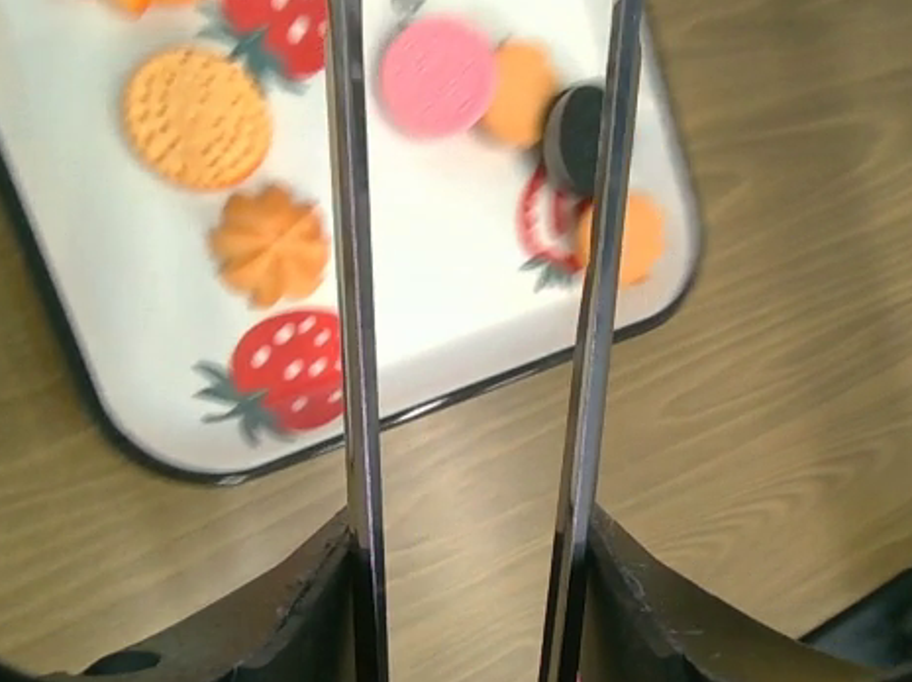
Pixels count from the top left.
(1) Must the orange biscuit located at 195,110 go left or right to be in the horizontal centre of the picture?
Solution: right
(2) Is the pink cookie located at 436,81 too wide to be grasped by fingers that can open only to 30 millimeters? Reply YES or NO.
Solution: YES.
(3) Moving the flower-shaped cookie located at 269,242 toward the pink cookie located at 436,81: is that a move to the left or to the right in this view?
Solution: right
